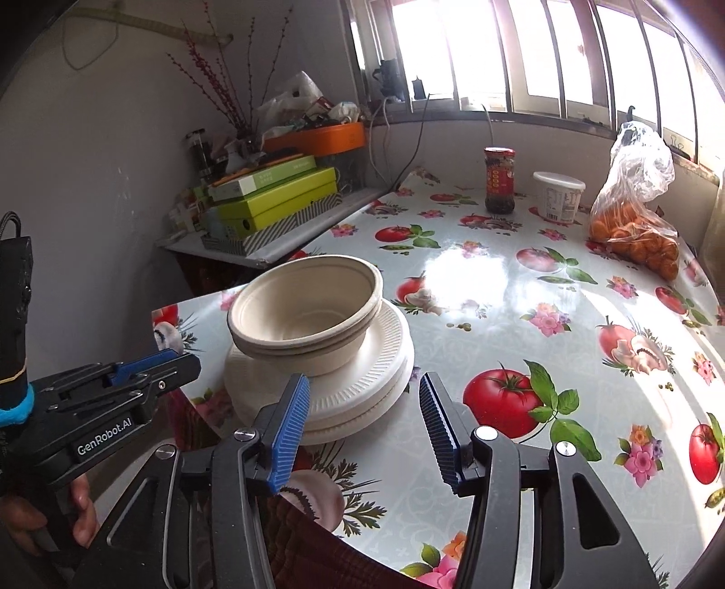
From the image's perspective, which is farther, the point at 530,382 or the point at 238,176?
the point at 238,176

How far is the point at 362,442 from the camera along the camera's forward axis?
190 mm

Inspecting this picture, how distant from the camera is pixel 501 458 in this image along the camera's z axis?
63mm

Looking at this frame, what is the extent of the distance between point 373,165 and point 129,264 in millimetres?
954

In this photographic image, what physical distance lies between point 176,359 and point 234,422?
98mm

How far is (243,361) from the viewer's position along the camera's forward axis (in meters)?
0.248

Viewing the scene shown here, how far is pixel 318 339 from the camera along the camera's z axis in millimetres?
175

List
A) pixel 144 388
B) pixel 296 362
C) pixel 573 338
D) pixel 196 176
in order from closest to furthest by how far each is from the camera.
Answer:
pixel 144 388, pixel 296 362, pixel 573 338, pixel 196 176

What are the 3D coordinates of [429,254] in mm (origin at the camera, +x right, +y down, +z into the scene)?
(101, -79, 401)

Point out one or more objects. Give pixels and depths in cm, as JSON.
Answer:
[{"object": "plates", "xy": [326, 381], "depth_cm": 22.0}, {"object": "bowls", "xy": [306, 313], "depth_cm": 27.7}]

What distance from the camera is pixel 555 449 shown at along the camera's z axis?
0.062 m

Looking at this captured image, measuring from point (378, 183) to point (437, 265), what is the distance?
0.547m

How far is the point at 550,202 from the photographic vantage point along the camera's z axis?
432 mm

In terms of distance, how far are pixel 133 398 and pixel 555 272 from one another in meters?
0.446

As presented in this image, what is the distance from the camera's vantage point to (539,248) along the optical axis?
371mm

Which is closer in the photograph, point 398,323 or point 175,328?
point 398,323

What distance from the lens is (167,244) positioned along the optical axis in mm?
836

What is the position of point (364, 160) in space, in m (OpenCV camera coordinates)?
(0.008, -0.451, 0.767)
